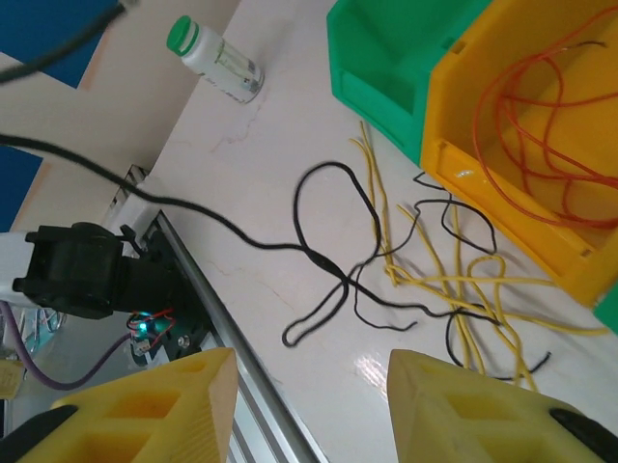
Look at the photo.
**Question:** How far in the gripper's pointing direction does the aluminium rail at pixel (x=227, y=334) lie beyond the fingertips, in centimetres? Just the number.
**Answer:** 22.0

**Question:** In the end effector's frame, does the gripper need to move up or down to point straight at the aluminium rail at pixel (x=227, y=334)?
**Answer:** down

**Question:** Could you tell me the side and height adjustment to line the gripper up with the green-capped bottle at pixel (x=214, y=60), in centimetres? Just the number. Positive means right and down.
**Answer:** [-10.6, -5.4]

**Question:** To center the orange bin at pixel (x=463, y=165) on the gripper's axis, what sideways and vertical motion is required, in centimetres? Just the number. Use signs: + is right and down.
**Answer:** [8.3, -1.2]

